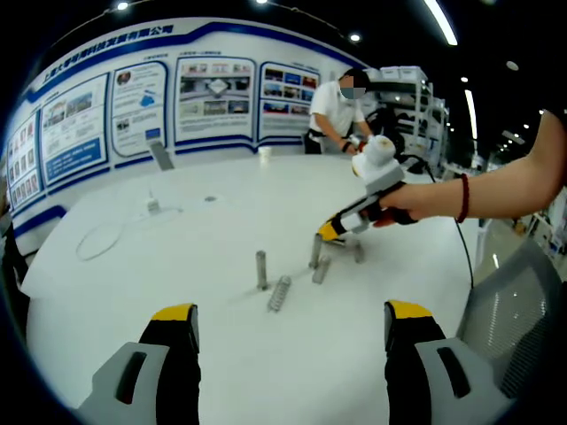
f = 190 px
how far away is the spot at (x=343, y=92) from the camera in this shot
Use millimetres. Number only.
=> 1224
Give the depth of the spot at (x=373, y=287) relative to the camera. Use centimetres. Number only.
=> 24.1
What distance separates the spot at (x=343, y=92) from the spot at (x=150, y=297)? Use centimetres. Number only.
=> 164.9
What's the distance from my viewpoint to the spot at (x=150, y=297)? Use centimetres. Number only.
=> 19.2
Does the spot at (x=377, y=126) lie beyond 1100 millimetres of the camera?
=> Yes.
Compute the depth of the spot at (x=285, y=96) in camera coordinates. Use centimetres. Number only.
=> 214.5
